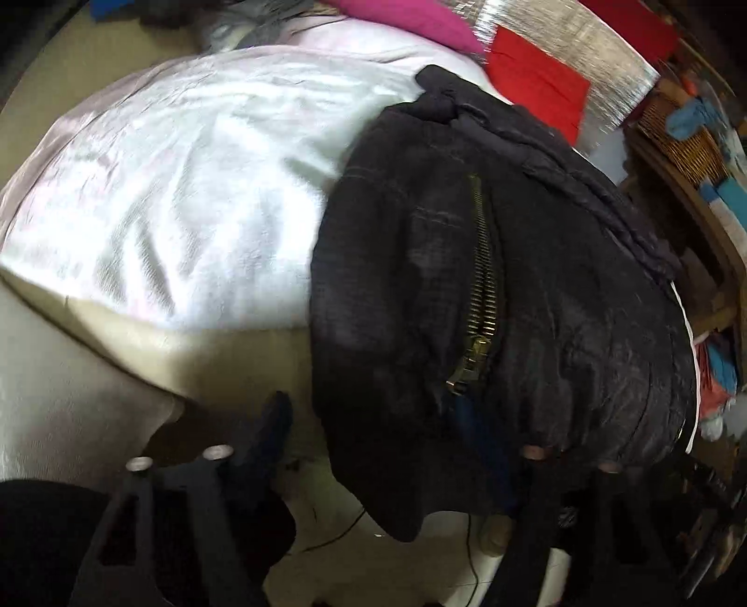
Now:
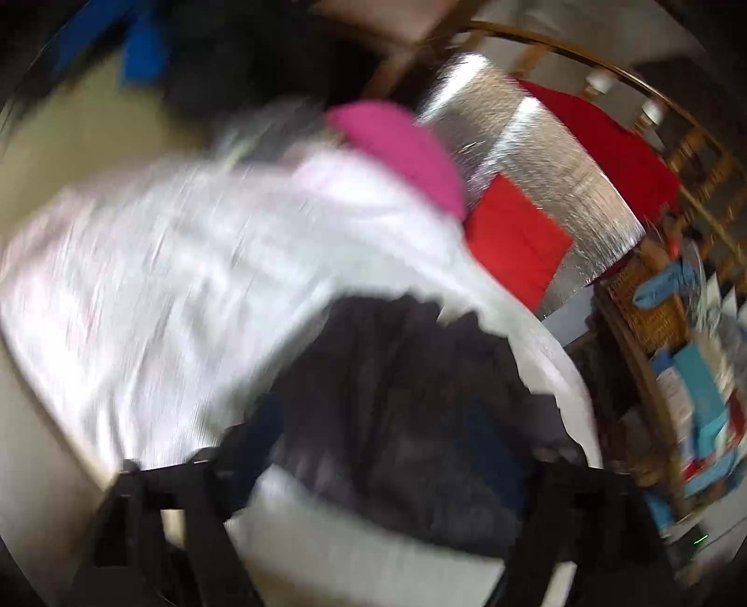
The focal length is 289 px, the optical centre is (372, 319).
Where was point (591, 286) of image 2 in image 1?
[620, 129]
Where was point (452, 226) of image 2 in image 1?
[475, 66]
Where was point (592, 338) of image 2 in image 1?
[633, 181]
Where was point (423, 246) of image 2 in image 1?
hidden
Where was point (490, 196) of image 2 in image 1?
[499, 46]
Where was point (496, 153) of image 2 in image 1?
[491, 9]
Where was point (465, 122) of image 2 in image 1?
out of view
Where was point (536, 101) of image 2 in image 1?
out of view
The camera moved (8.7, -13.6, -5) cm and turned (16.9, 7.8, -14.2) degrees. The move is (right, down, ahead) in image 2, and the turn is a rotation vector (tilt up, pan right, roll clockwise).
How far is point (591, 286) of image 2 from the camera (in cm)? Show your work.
Same point in image 1: (620, 129)
Lens distortion: too large to triangulate
Depth by eye ≈ 89.6 cm
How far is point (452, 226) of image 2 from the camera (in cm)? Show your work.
Same point in image 1: (475, 66)
Lens distortion: too large to triangulate
Depth by eye ≈ 68.5 cm
